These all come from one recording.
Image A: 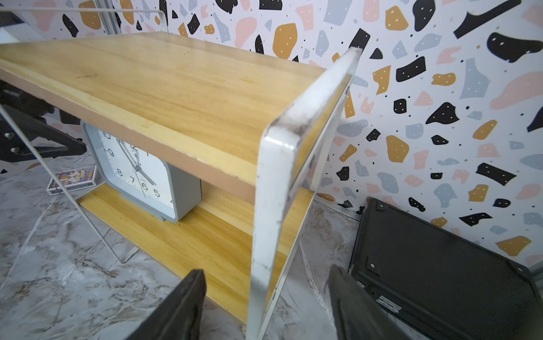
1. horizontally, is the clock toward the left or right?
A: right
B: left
B
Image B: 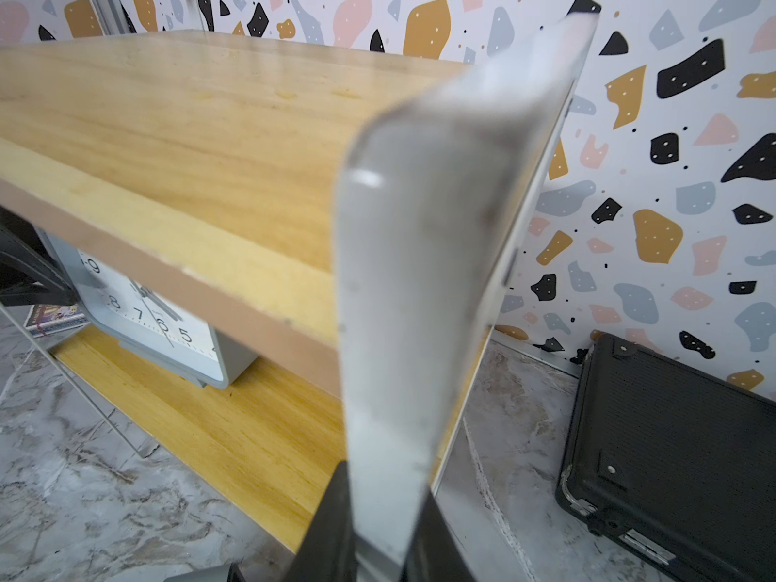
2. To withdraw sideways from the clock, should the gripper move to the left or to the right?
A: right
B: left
A
